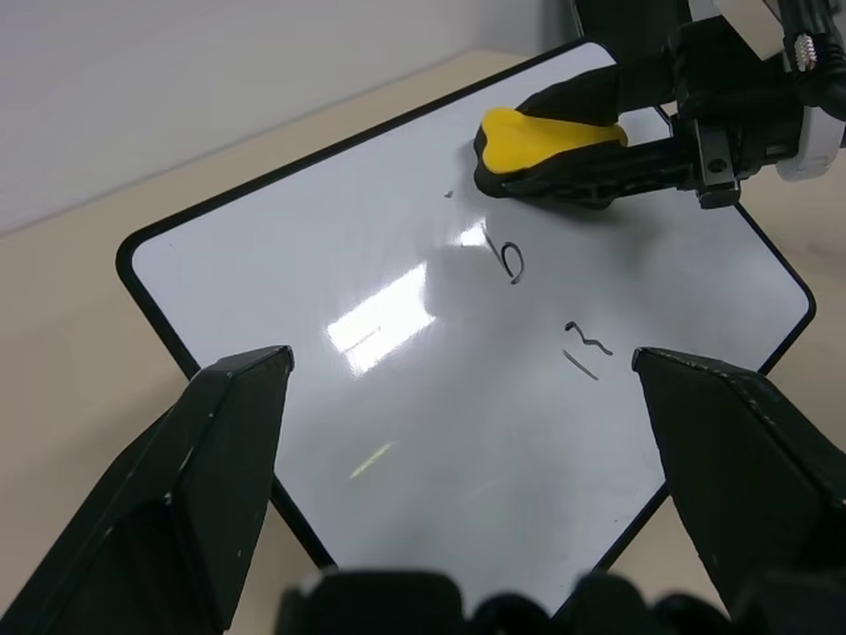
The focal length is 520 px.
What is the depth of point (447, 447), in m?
0.186
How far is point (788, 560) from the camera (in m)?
0.064
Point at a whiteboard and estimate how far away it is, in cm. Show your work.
Position in the image: (468, 442)
Edges: (351, 143), (638, 511)
Span in pixels = sqrt((638 - 351)^2 + (511 - 143)^2) = 467 px
Real span ≈ 18.5 cm
Distance = focal length * real span / span in pixels = 520 * 18.5 / 467 = 20.6 cm
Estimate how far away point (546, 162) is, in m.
0.215
